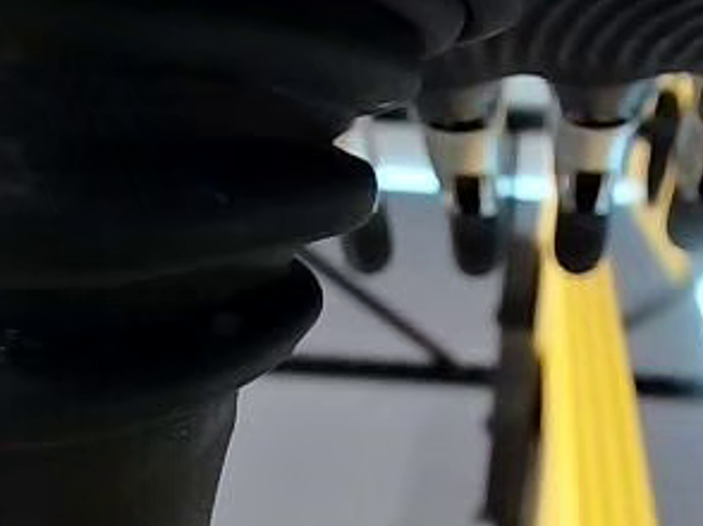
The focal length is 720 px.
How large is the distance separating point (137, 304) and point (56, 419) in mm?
11

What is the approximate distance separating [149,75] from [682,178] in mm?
124

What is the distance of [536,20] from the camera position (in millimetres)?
81

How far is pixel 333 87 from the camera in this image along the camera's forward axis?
0.062 m

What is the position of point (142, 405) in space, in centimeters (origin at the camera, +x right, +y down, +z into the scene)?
(-1.7, 1.2, 6.3)

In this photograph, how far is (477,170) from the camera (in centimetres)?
14.2

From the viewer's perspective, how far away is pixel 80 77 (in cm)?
5.1

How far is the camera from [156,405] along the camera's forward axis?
0.209ft

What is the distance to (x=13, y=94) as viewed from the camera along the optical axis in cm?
5.0

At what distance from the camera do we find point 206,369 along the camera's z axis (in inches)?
2.61

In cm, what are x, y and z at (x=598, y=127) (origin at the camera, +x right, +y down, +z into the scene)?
(4.4, -2.4, 12.6)

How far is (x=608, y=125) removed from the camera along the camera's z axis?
0.125 m

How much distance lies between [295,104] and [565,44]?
3.9 centimetres

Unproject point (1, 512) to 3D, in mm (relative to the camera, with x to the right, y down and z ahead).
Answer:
(-29, 21, 65)

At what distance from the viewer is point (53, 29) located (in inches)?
1.91

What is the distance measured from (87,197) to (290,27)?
18 millimetres
